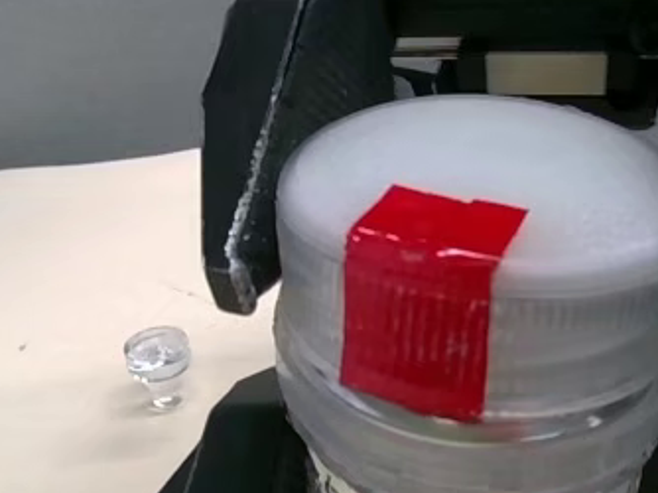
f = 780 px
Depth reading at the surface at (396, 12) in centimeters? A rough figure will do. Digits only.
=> 12
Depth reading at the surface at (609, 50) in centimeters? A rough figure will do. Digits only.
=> 12
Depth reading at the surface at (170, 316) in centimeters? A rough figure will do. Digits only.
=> 42
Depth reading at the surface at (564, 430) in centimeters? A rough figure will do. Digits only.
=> 6
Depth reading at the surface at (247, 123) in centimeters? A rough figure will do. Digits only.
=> 8
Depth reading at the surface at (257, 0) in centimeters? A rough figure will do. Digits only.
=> 9
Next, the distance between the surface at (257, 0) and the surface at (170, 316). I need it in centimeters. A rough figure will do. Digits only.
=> 34
